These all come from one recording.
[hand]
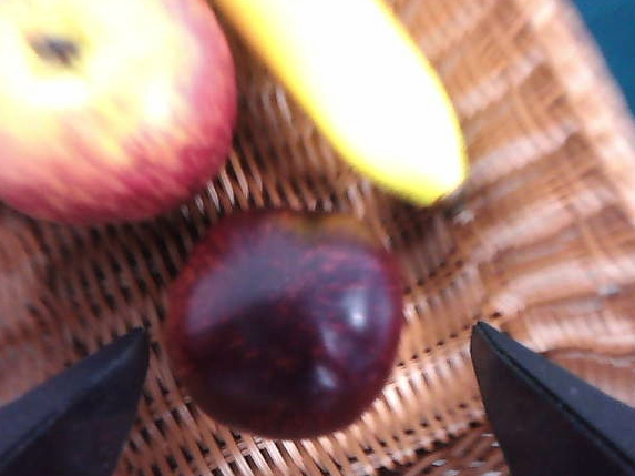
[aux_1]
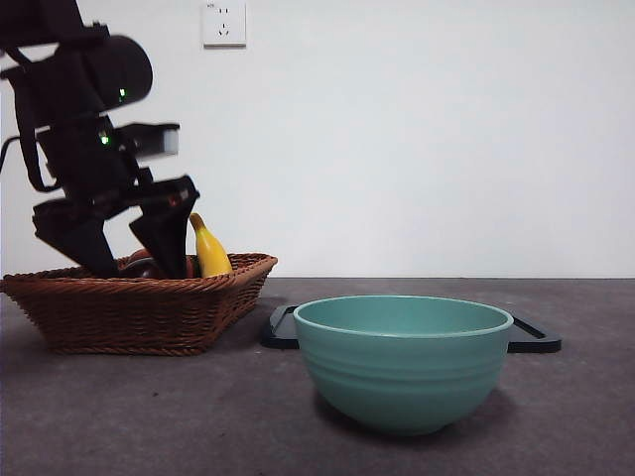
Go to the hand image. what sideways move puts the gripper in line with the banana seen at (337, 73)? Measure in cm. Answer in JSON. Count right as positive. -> {"right_cm": 0.6}
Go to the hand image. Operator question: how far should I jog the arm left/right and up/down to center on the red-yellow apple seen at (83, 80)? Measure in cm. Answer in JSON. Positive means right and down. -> {"right_cm": -4.7, "down_cm": -6.1}
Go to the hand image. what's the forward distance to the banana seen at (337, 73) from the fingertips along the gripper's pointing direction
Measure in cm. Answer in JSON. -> {"answer_cm": 3.4}
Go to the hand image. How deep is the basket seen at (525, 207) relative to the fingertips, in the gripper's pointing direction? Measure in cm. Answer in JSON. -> {"answer_cm": 3.5}
